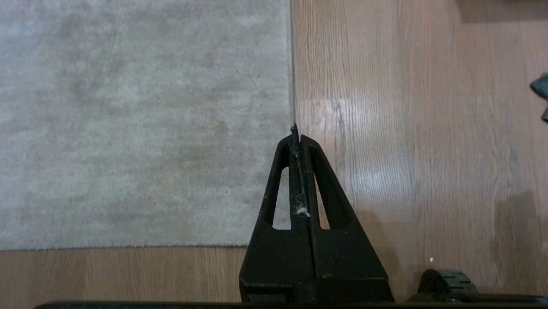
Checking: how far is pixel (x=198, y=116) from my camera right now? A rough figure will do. 0.67 m, roughly.
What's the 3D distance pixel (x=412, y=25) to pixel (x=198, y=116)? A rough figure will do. I'd say 0.58 m.
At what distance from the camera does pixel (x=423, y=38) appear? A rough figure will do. Depth: 0.68 m.
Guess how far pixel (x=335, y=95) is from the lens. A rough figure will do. I'd say 0.67 m.
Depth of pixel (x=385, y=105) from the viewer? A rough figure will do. Pixel (x=385, y=105) sits about 0.66 m away.
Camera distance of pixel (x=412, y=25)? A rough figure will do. Depth: 0.68 m.
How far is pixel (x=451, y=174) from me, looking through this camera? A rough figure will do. It's roughly 0.64 m from the lens.
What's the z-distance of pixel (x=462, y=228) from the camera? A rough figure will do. Roughly 0.63 m from the viewpoint.
